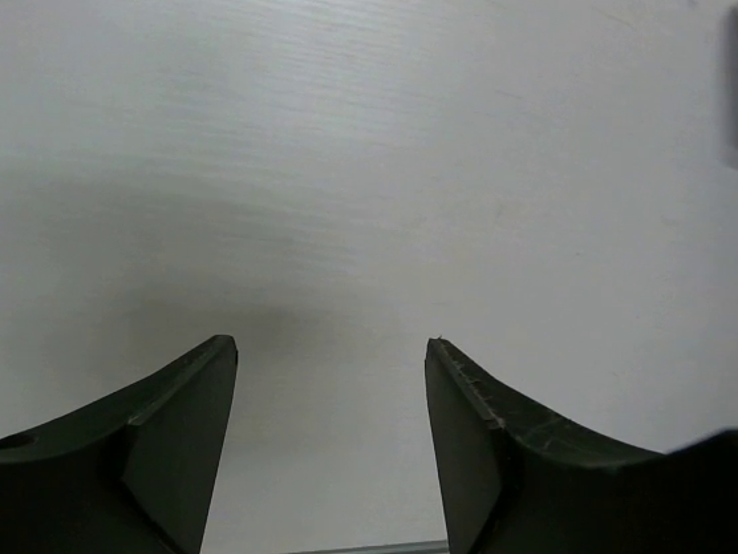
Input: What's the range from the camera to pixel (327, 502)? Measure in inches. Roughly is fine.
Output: 11 inches
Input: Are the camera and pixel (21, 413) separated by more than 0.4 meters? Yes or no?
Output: no
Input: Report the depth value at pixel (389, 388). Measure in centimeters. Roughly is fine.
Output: 26 centimeters
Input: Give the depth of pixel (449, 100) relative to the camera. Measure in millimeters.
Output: 217 millimeters
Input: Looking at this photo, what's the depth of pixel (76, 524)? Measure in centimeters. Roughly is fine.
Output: 6 centimeters
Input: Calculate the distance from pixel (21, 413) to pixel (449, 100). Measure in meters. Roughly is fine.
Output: 0.22 meters
